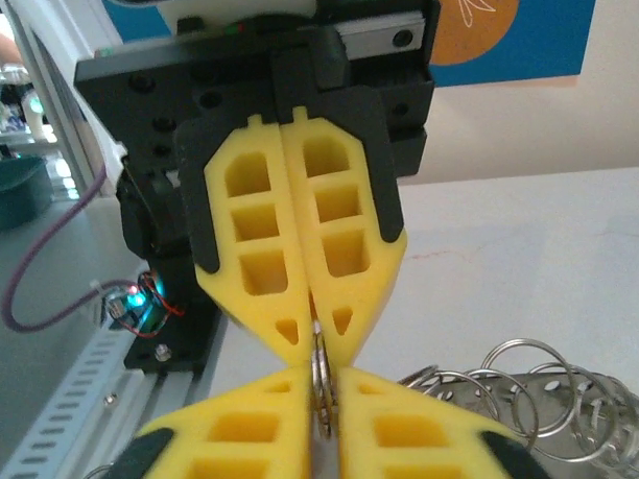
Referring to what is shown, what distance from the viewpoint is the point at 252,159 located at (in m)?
0.10

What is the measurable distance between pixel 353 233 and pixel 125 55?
74 millimetres

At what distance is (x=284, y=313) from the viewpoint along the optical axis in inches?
3.74

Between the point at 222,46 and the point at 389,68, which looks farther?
the point at 389,68

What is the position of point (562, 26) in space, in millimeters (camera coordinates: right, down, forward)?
(344, -302, 576)

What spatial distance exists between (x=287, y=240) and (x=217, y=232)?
1.7 cm

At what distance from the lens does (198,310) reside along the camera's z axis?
38.7 cm

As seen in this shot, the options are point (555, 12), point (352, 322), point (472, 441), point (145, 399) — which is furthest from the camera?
point (555, 12)

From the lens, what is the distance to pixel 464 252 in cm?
45.5

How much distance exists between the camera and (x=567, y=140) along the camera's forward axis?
0.66 metres

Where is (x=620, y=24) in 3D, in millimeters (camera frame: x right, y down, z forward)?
(427, -305, 576)

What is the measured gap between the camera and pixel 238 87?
10.6 cm

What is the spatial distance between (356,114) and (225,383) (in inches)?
10.90

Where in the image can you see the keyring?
(322, 369)

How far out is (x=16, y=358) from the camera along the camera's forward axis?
1.210ft

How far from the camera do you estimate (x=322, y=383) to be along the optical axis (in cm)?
8.9

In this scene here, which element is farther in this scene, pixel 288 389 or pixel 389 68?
pixel 389 68

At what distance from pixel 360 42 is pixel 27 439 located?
347 mm
